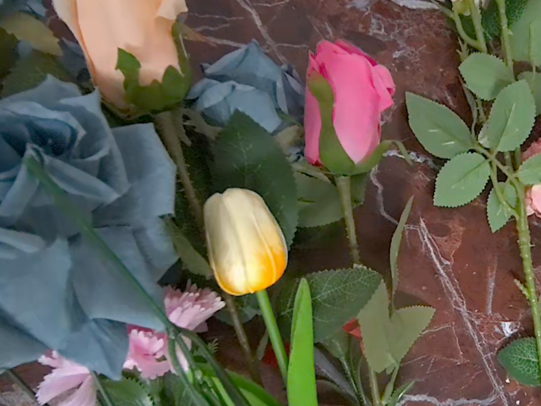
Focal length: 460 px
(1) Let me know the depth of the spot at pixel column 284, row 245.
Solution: The spot at pixel column 284, row 245 sits about 9 in away.
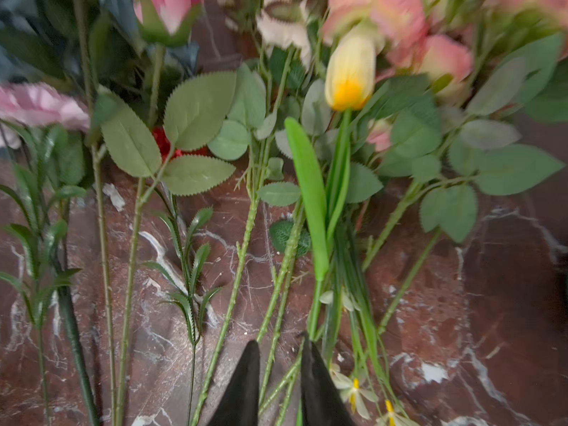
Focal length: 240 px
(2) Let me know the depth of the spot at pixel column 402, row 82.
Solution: The spot at pixel column 402, row 82 sits about 7 in away.
